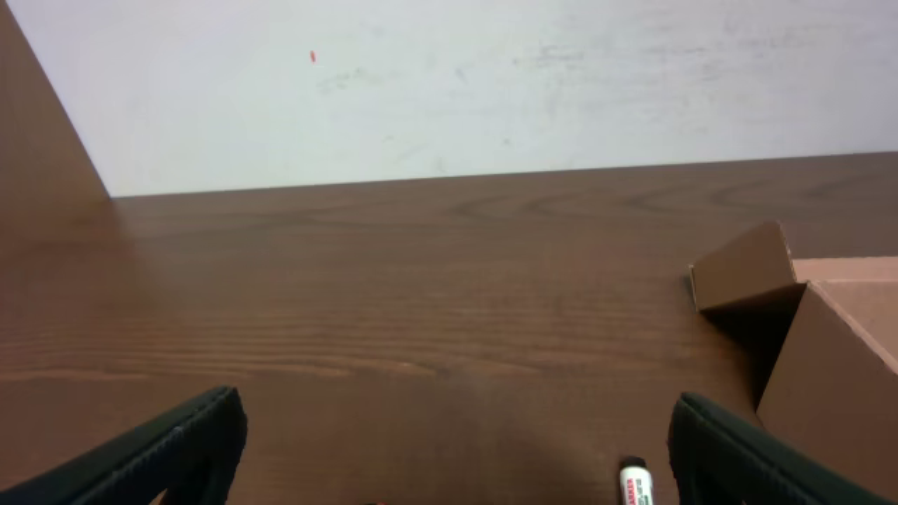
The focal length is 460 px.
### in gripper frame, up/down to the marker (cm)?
down: 13.7cm

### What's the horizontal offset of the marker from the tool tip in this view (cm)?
right: 9.6cm

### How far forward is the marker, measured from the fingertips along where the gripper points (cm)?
approximately 9.2cm

